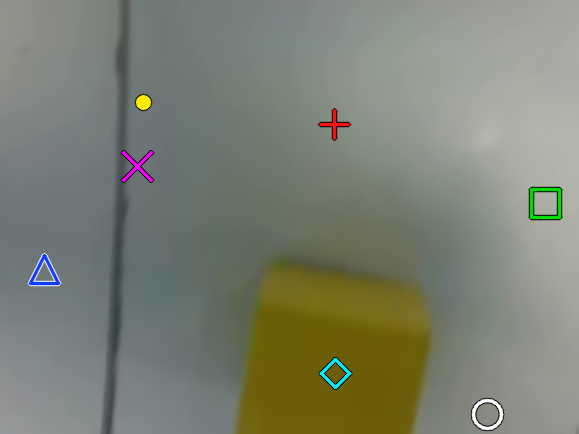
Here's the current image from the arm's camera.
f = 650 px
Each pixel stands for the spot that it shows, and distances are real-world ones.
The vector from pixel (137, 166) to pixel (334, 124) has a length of 2.2 inches.
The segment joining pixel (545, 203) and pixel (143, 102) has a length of 4.3 inches.
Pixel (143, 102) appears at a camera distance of 6.8 inches.
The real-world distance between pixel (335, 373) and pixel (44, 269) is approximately 3.6 inches.
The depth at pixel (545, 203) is 6.9 inches.
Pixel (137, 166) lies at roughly 7.0 inches from the camera.
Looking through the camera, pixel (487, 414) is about 7.3 inches away.
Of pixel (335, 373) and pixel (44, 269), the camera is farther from pixel (44, 269).
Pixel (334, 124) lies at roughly 6.8 inches from the camera.
